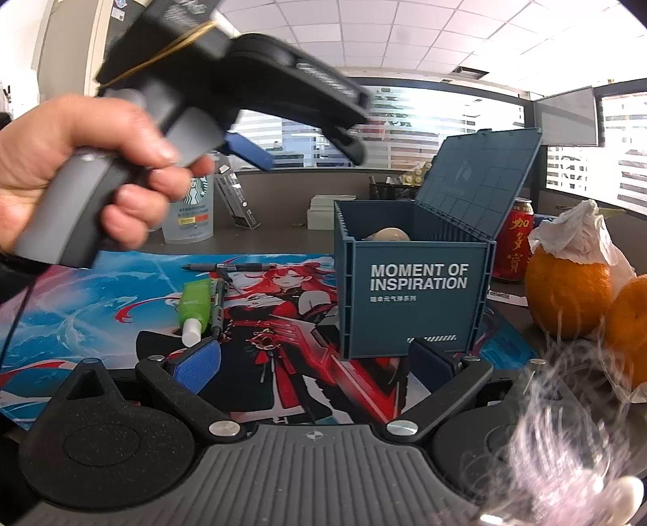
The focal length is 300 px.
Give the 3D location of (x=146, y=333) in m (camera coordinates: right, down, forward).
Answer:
(-0.160, 0.064, 0.256)

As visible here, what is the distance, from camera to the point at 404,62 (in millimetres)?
3748

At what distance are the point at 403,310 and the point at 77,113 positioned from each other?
0.735 ft

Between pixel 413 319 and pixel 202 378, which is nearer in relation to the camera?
pixel 202 378

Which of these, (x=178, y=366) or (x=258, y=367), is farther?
(x=258, y=367)

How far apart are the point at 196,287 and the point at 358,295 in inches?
8.28

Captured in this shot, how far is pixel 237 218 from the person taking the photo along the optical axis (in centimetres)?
68.5

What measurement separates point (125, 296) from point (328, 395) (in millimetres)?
295

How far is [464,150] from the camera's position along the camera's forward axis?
0.281m

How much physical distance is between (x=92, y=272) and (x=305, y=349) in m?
0.416

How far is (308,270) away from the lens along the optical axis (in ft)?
1.346

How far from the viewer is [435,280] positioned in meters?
0.196

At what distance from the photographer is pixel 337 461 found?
0.047 m

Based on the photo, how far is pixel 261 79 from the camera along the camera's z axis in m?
0.127

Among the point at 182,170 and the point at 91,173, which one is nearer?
the point at 91,173

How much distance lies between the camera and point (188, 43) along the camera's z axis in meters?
0.101

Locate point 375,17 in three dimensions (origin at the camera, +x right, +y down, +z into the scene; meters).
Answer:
(0.714, -2.799, 2.442)

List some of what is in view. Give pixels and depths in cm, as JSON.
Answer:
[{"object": "blue box", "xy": [413, 291], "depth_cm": 20.0}, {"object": "red can", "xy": [518, 247], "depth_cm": 32.6}, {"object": "dark pen", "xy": [216, 308], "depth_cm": 28.6}, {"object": "printed desk mat", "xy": [101, 283], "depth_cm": 37.0}, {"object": "green spray bottle", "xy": [196, 308], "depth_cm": 27.3}]
